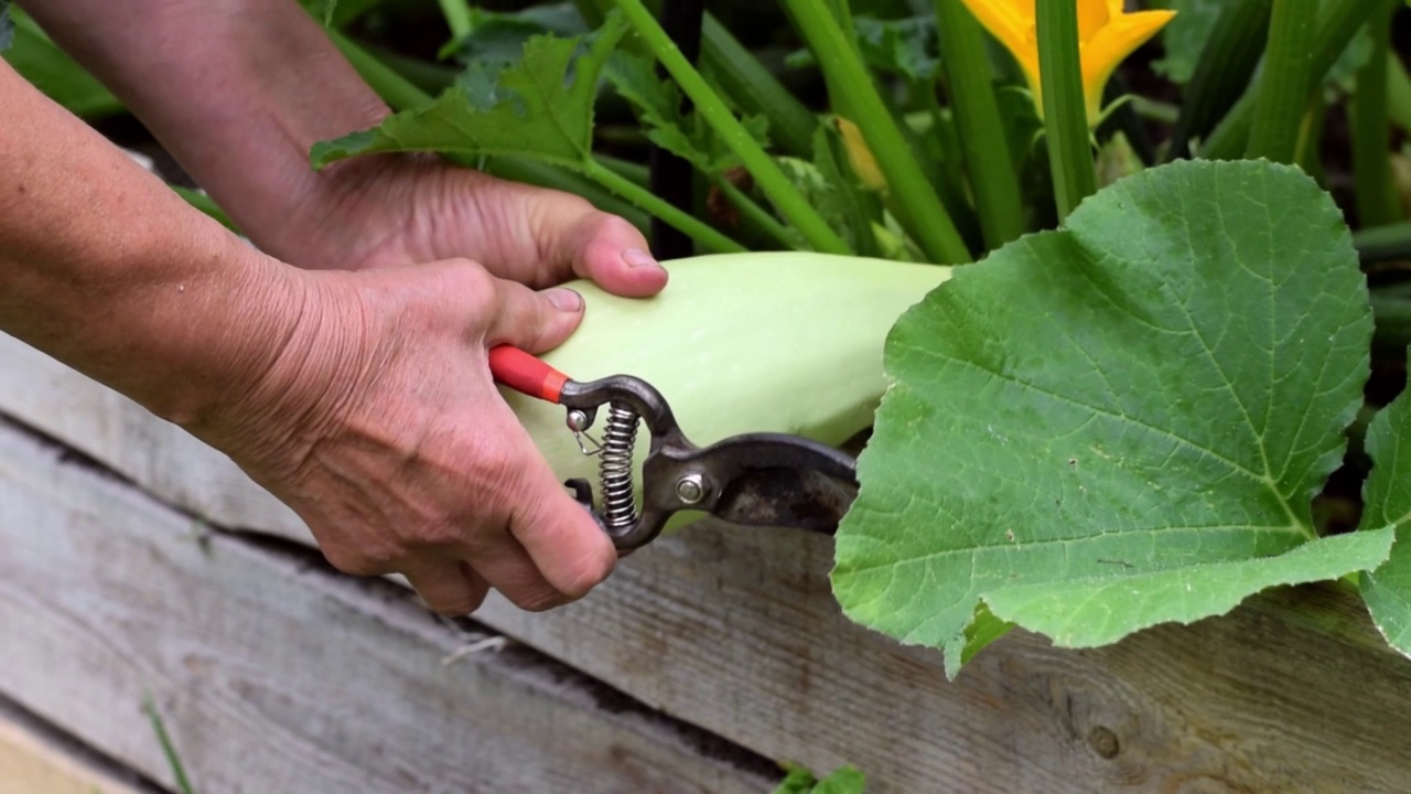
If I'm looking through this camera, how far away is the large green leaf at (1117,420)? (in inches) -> 23.6 inches.
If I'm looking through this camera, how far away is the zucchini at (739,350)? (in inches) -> 26.3 inches.
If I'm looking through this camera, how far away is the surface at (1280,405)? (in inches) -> 23.4 inches.
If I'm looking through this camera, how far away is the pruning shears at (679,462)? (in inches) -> 24.7 inches.
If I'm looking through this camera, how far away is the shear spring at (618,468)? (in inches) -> 24.7 inches.
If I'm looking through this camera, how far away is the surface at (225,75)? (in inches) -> 28.0 inches.
